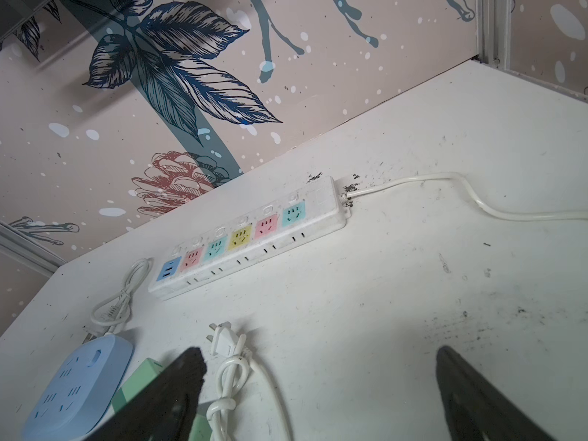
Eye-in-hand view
Query: Suppose two grippers wait at opposite side edges of the image. Which one, right or left, has the longer reach to the blue cube socket located at (169, 267)?
Result: right
Query: If the picture were flipped upside down, would the round blue socket block located at (68, 411) be above the blue cube socket located at (169, 267)?
Result: yes
Query: If a cloth were dragged sideways across the view toward the left, which would be the final one it met, the blue cube socket located at (169, 267) or the round blue socket block located at (68, 411)?
Result: the round blue socket block
Query: For a grab at the centre of this view, which way would the grab be too far relative to the round blue socket block located at (68, 411), left or right?
Result: right
